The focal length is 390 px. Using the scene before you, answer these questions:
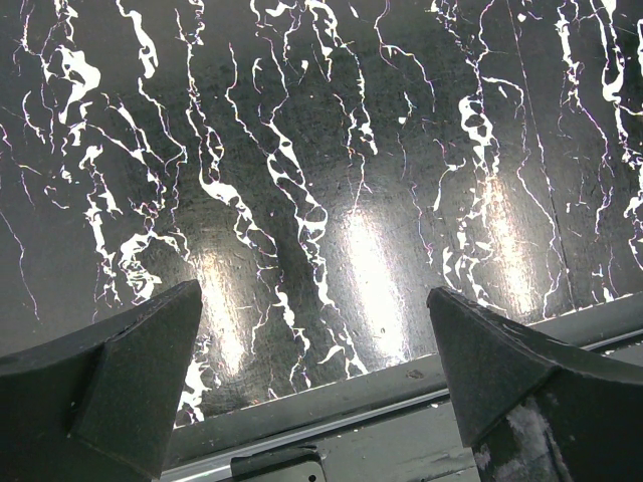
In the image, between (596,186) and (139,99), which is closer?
(139,99)

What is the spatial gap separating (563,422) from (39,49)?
0.389 meters

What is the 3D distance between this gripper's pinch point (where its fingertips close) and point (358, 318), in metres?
0.181

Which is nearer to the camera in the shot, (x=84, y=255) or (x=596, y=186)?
(x=84, y=255)

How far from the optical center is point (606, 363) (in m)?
0.081

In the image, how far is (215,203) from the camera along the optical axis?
310 mm

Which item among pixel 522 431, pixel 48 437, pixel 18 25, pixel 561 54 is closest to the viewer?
pixel 48 437

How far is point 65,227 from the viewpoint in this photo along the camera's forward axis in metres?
0.301

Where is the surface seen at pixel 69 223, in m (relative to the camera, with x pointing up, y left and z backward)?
(0.017, 0.196, -0.301)

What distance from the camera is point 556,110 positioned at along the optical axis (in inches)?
13.07

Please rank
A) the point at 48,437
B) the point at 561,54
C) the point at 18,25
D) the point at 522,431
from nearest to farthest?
1. the point at 48,437
2. the point at 522,431
3. the point at 18,25
4. the point at 561,54

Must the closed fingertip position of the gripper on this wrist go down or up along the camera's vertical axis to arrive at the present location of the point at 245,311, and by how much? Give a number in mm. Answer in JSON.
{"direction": "down", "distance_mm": 35}

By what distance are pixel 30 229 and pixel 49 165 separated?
0.170 feet

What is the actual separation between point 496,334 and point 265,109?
0.266 meters

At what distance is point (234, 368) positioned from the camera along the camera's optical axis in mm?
315

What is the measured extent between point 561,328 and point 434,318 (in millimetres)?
261

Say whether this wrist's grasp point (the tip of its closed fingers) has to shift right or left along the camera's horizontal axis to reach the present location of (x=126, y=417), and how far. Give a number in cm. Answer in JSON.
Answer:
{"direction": "left", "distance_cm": 4.4}

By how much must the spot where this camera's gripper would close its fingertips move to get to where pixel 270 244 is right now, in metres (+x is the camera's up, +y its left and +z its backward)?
(0.019, 0.040, -0.166)

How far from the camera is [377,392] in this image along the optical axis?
0.334 m

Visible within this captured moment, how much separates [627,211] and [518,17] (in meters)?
0.193

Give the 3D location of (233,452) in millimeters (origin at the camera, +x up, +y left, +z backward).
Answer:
(-176, 76, -329)

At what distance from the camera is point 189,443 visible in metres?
0.324

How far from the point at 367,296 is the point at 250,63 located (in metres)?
0.209

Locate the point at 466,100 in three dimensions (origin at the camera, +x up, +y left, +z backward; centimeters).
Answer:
(12.0, -12.0, -32.5)

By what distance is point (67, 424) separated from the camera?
6.9 cm

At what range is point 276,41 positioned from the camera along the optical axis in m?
0.311
